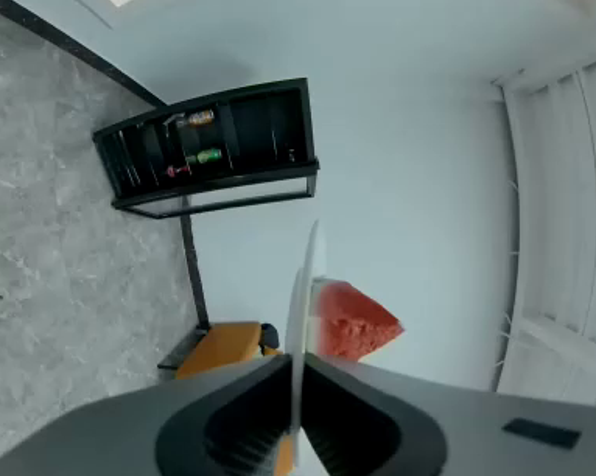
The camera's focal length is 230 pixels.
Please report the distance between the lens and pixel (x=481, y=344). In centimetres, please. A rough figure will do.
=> 161 centimetres, roughly.
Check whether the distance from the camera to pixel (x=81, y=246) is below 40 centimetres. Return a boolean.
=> False
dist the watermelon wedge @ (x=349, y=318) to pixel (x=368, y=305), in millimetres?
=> It comes to 17 millimetres.
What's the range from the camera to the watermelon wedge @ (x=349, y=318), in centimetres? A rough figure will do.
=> That's 14 centimetres.
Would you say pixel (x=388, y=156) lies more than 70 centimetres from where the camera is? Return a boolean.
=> True
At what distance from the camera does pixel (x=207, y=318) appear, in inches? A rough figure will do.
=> Around 71 inches.
